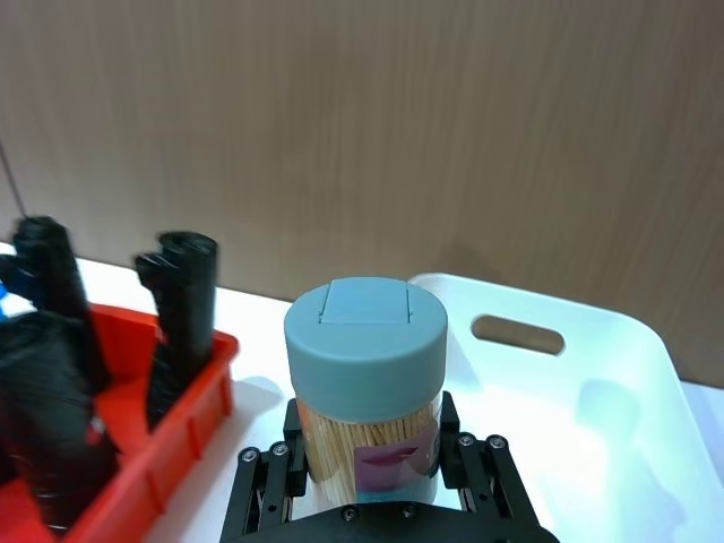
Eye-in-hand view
Where in the image can you see the pale blue lid?
Answer: (x=362, y=330)
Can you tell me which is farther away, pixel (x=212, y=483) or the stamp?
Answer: I don't see the stamp anywhere in the frame.
